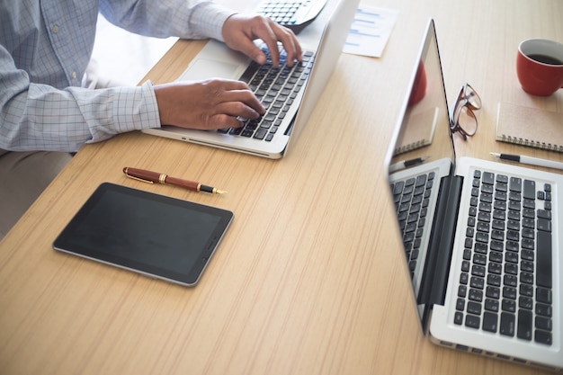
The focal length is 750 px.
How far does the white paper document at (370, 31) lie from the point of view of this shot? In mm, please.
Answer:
1613 millimeters
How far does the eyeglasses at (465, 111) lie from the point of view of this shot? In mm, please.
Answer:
1385 millimeters
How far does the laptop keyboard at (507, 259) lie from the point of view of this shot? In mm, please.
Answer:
1139 millimeters
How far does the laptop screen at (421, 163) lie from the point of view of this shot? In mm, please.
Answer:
1153 millimeters
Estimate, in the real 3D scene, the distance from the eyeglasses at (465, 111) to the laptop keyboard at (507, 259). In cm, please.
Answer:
35.0 centimeters
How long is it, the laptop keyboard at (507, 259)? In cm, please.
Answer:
24.2 centimeters
